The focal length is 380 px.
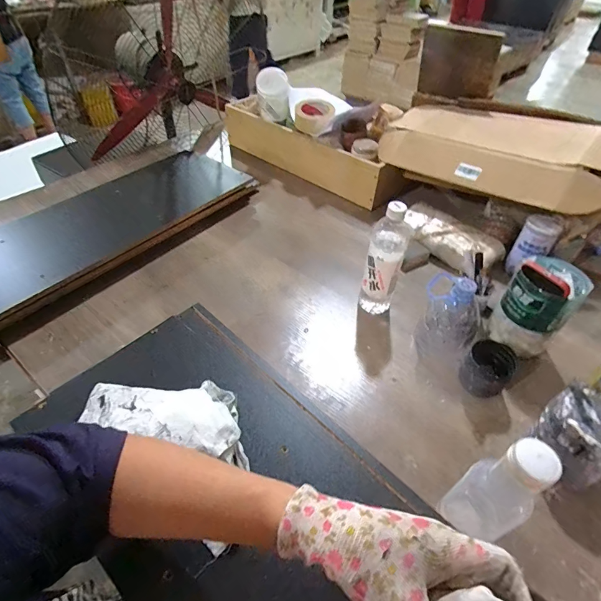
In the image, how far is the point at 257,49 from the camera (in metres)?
2.05

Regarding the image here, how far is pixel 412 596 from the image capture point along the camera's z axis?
21.5 cm

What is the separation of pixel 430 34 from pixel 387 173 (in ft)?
1.47

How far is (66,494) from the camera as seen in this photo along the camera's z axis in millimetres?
267

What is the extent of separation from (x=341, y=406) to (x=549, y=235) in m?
0.54

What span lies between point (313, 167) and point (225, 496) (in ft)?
3.25

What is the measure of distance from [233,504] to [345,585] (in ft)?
0.29

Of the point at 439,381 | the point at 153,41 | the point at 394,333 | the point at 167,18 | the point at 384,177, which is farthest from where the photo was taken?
the point at 153,41

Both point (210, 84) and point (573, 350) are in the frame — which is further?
point (210, 84)

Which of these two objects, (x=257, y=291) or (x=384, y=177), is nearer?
(x=257, y=291)

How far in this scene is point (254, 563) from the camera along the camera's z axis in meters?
0.37

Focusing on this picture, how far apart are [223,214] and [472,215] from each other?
687 millimetres

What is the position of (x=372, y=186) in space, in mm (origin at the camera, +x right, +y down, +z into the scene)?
(186, -294, 976)

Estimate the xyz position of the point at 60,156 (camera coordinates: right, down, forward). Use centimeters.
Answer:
(-110.4, -66.1, 173.0)

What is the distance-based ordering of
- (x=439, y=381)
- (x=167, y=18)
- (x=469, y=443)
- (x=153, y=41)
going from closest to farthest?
(x=469, y=443) → (x=439, y=381) → (x=167, y=18) → (x=153, y=41)

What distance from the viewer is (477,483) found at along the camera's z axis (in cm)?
39.4

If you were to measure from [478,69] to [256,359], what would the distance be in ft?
3.34

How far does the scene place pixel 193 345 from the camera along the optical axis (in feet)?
1.78

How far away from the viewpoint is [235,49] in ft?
6.27

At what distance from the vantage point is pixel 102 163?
3.489 ft

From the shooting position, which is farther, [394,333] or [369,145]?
[369,145]

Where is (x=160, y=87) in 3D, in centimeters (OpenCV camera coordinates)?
(-45.2, -69.0, 122.0)

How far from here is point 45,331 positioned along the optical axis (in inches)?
26.82
